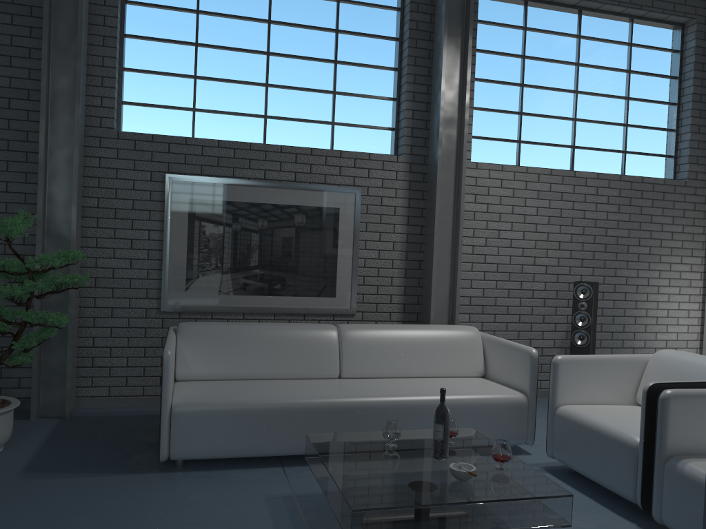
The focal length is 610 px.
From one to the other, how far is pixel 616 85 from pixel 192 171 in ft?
12.9

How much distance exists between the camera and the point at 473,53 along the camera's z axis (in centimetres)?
509

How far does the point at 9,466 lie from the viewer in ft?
10.6

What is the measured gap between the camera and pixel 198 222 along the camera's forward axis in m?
4.55

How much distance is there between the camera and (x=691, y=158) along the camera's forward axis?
5.68m

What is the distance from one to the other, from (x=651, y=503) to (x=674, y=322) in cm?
342

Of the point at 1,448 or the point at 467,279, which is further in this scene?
the point at 467,279

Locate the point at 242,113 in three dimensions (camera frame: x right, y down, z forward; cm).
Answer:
(-87, -119, 480)

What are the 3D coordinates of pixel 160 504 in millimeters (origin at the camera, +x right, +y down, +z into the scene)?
(-893, 1117, 2843)

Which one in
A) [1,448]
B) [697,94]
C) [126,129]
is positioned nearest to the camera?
[1,448]

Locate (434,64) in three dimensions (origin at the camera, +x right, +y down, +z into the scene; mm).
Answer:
(649, -1590, 4853)

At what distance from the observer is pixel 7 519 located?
8.61 feet

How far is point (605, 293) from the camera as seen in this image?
18.0 ft

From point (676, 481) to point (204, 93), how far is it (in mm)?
4003

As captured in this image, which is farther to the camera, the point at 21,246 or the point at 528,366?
the point at 21,246

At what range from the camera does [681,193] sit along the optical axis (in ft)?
18.6

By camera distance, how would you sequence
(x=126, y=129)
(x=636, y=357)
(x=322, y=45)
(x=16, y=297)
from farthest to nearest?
(x=322, y=45)
(x=126, y=129)
(x=636, y=357)
(x=16, y=297)

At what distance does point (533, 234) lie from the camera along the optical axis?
5.28m

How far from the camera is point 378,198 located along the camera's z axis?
4.92 m

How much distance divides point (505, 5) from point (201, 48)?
265 centimetres

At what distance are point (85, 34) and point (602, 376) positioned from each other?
403 centimetres

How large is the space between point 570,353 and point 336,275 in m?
2.00
